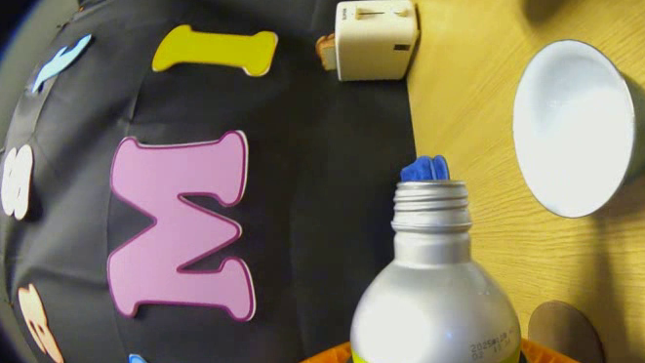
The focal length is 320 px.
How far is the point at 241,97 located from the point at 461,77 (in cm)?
47.4

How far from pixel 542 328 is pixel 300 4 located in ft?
3.261

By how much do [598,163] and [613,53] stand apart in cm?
8.9

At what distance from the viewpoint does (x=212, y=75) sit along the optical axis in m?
0.681

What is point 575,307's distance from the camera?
0.494 feet

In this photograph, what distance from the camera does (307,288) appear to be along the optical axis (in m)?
0.541

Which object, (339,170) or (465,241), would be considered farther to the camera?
(339,170)

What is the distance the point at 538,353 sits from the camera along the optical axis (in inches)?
3.30

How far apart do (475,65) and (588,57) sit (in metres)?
0.263

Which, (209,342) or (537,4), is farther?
(209,342)

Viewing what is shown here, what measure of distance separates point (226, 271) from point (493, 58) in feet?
1.793

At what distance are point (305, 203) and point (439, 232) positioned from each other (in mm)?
519

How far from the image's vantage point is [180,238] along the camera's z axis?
544mm

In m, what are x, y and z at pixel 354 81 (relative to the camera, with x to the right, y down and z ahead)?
(0.064, -0.275, 0.727)

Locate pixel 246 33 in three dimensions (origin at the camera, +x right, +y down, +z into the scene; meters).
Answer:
(-0.240, -0.436, 0.743)

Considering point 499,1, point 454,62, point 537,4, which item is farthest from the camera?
point 454,62

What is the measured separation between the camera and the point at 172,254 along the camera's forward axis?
0.532m

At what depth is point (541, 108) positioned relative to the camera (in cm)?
12.9

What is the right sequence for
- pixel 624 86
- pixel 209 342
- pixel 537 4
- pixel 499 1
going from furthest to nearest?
1. pixel 209 342
2. pixel 499 1
3. pixel 537 4
4. pixel 624 86

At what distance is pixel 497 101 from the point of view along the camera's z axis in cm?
27.5

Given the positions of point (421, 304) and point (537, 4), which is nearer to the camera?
point (421, 304)

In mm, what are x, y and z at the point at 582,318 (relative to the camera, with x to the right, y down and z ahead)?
(170, 112, 139)

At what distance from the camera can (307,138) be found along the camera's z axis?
65.2 centimetres
